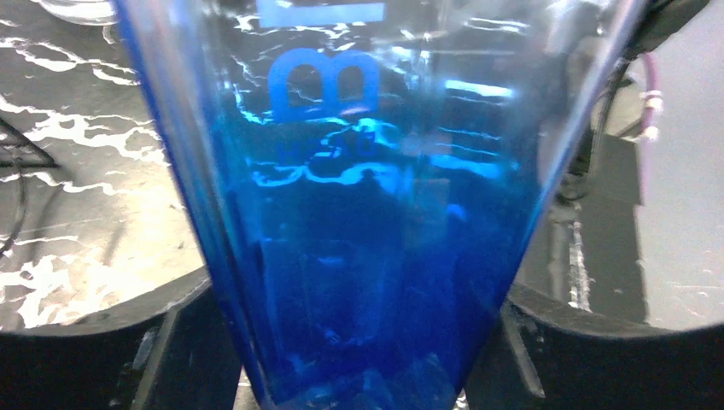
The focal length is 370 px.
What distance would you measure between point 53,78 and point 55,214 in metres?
0.110

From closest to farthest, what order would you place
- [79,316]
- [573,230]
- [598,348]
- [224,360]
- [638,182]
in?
[598,348] < [224,360] < [79,316] < [573,230] < [638,182]

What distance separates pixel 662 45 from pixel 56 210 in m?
0.575

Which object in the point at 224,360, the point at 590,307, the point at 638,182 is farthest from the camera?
the point at 638,182

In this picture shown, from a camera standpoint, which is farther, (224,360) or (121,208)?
(121,208)

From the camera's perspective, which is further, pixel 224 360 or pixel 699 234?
pixel 699 234

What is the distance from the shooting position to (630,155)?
327 millimetres

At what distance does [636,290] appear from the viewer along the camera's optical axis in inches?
10.89

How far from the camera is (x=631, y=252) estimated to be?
28.9 centimetres

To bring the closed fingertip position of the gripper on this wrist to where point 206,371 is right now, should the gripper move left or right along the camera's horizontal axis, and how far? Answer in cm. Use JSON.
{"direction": "left", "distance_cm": 4.1}

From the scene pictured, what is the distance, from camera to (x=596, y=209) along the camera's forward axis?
0.299 m

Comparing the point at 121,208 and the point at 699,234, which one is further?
the point at 699,234

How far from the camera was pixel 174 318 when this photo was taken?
0.087 metres

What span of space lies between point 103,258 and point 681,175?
0.466 meters

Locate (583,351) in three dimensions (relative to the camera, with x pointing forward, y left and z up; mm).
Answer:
(61, -38, -24)

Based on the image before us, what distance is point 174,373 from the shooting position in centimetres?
8.8

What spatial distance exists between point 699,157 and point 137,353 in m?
0.458

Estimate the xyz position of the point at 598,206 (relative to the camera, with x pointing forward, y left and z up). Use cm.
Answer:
(30.0, -20.0, 0.2)

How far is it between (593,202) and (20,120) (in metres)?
0.434

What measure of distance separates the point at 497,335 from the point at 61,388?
3.25 inches

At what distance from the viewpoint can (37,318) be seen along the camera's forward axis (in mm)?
210

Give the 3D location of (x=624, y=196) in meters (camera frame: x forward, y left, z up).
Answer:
(0.309, -0.227, 0.011)

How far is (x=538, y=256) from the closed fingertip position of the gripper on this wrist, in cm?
19.0

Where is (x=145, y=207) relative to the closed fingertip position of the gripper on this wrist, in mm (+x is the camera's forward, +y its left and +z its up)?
(94, 137, 18)

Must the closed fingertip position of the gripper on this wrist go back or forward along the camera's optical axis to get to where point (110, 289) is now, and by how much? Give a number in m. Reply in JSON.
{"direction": "forward", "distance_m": 0.072}

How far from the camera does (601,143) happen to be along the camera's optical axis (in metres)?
0.319

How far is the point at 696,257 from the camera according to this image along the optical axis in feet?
0.975
